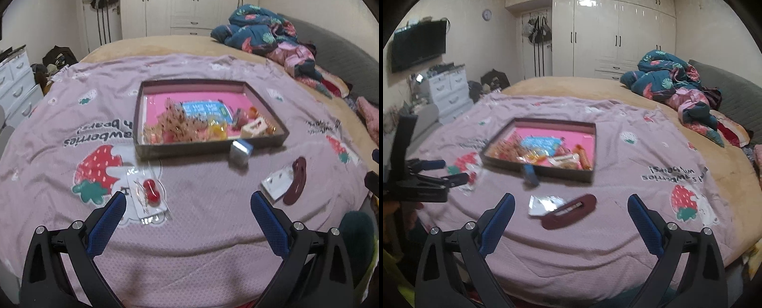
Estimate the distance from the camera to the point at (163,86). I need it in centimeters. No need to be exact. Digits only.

37

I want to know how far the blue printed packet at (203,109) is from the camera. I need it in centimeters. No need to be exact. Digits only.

34

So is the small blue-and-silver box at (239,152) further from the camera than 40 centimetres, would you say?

No.

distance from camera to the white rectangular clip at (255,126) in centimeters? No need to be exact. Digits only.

29

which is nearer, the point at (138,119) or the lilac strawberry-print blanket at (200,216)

lilac strawberry-print blanket at (200,216)

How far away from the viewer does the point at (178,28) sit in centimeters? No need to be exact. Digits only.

189

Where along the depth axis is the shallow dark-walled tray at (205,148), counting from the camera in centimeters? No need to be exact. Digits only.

25

